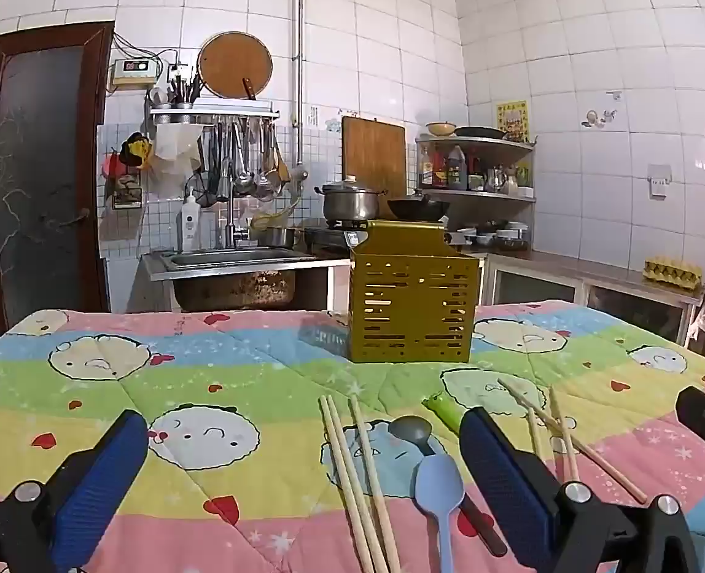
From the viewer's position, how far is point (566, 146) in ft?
6.26

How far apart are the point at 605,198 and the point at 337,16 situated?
1.82 meters

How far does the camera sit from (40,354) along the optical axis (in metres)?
0.36

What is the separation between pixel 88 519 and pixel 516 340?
0.55 meters

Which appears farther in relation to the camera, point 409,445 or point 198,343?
point 198,343

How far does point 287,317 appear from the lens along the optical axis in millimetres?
582

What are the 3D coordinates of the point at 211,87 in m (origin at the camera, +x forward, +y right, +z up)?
(1.504, -0.620, 0.938)

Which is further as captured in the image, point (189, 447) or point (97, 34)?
point (97, 34)

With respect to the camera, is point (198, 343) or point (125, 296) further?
point (125, 296)

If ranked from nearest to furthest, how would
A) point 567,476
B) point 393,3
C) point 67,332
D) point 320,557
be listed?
point 320,557 → point 567,476 → point 67,332 → point 393,3

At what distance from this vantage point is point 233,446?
0.26m

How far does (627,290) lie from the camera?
4.079ft

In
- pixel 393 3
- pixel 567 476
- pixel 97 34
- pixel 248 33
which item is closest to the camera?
pixel 567 476

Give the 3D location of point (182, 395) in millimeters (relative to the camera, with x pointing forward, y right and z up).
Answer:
(333, -165, -107)

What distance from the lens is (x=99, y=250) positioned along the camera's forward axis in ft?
4.55

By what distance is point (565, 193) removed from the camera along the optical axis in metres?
1.97

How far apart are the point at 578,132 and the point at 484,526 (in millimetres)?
2312

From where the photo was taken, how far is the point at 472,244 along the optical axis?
6.914 ft

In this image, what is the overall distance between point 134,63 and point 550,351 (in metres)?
1.81

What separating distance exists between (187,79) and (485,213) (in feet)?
6.54

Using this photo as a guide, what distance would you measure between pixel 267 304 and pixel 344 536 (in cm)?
120.0

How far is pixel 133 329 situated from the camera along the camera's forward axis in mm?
494

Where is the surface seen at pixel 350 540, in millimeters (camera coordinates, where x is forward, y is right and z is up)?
(183, 3, -145)
